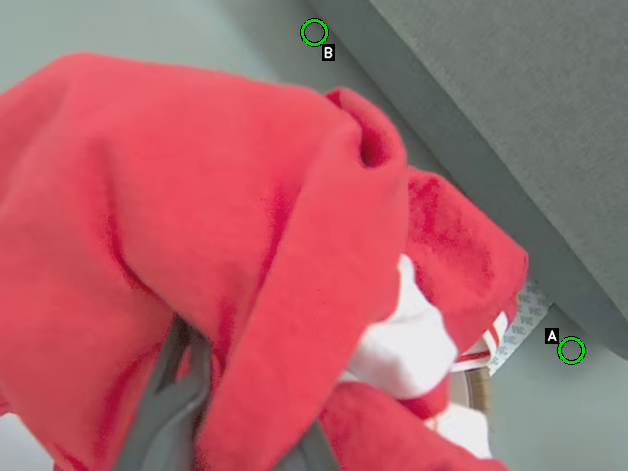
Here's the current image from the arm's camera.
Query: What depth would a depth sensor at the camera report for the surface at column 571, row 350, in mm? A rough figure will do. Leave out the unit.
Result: 542
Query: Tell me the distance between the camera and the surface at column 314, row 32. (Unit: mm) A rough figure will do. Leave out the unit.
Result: 553
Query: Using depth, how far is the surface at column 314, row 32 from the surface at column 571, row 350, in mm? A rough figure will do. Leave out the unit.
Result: 418
